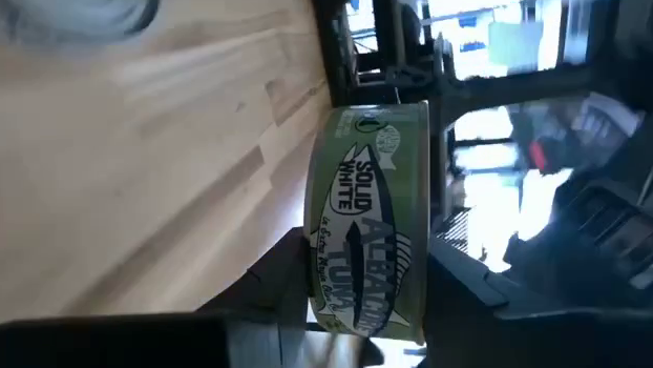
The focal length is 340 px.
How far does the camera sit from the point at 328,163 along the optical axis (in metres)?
0.095

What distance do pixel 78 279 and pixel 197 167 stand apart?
0.318 feet

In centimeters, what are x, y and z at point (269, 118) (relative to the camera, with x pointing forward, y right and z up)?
(32.6, -5.4, 6.3)

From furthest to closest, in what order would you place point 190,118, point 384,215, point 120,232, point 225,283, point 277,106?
point 277,106 → point 225,283 → point 190,118 → point 120,232 → point 384,215

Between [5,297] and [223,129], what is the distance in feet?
0.523

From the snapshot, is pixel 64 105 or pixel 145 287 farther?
pixel 145 287

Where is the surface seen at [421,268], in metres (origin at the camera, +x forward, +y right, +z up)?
(0.085, 0.024, -0.021)

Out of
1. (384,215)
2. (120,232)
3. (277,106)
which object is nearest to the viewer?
(384,215)

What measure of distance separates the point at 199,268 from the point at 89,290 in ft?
0.244

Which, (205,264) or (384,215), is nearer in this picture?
(384,215)

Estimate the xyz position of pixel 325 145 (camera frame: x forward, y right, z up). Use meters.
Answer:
(0.098, 0.000, 0.011)

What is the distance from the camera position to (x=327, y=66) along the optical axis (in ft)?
1.589

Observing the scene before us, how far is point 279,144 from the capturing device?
0.344m

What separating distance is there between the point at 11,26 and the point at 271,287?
138 millimetres

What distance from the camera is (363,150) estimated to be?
94 millimetres

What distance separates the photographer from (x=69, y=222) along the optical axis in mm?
152

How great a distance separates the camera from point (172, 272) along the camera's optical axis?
206 millimetres

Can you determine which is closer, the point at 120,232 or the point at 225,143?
the point at 120,232

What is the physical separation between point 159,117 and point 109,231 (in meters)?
0.072

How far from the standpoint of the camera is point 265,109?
12.61 inches

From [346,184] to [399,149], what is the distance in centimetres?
1.7

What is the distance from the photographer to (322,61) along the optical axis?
47.7 cm

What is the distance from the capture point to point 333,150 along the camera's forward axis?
0.317 ft
